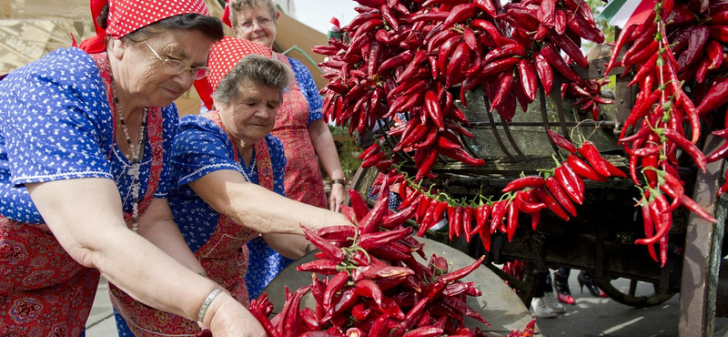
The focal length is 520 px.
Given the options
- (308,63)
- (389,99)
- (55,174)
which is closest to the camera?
(55,174)

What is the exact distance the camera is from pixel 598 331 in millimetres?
3402

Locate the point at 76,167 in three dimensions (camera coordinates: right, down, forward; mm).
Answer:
(-659, -3, 1199)

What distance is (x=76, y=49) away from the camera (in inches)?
55.9

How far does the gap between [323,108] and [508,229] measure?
0.91 metres

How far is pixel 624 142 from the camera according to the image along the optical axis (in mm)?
1337

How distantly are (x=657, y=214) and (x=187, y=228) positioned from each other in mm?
1486

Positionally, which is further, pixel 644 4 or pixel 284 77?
pixel 284 77

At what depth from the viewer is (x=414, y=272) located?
1.41 metres

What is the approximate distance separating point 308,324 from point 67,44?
4.19 m

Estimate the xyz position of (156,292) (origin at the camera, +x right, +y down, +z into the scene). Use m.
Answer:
(-0.46, 0.28, 1.17)

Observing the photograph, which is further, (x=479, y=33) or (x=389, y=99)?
(x=389, y=99)

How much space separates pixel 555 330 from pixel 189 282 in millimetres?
2991

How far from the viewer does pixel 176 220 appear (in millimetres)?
1890

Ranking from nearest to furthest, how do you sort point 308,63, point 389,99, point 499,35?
point 499,35 < point 389,99 < point 308,63

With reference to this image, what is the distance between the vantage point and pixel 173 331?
175cm

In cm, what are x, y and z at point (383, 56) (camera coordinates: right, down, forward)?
(7, -38, 179)

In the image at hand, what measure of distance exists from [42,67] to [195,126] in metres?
0.56

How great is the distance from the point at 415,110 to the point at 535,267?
1006 millimetres

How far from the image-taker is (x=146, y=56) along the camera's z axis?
55.4 inches

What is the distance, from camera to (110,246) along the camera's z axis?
117cm

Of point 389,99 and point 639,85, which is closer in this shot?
point 639,85

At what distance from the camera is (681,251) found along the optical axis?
1894 millimetres
